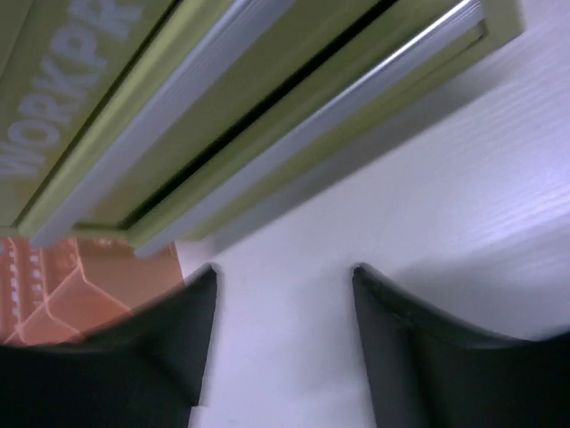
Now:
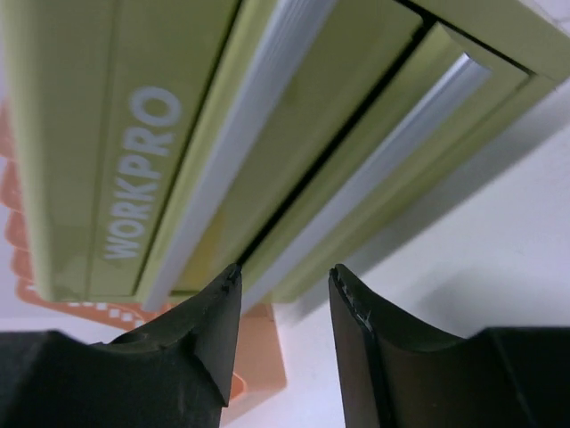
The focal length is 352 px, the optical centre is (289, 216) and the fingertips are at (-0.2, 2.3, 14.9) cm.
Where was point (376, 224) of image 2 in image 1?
[304, 164]
